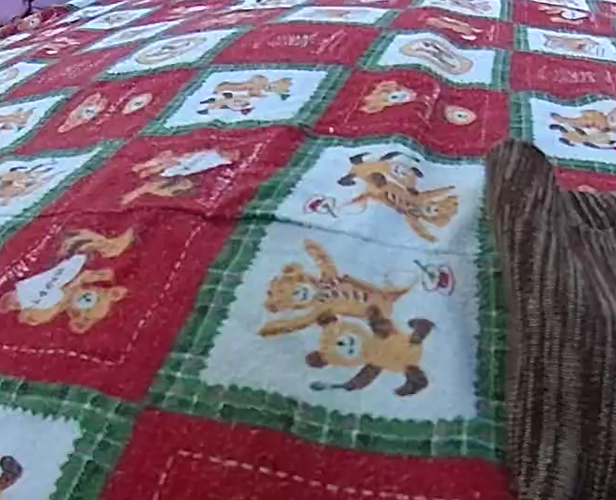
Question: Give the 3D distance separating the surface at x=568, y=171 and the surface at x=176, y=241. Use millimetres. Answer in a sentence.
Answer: A straight line from the surface at x=568, y=171 to the surface at x=176, y=241 would be 167 mm long.

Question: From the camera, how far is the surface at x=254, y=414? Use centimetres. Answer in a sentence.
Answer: The camera is separated from the surface at x=254, y=414 by 13.2 cm.

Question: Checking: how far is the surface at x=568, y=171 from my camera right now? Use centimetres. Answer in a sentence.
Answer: The z-distance from the camera to the surface at x=568, y=171 is 23.5 cm.

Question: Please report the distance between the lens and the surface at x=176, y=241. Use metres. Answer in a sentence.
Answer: The surface at x=176, y=241 appears at a camera distance of 0.193 m.

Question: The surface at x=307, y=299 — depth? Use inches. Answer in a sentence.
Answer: The surface at x=307, y=299 sits 6.6 in from the camera.

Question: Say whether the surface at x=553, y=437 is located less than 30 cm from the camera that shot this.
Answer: yes

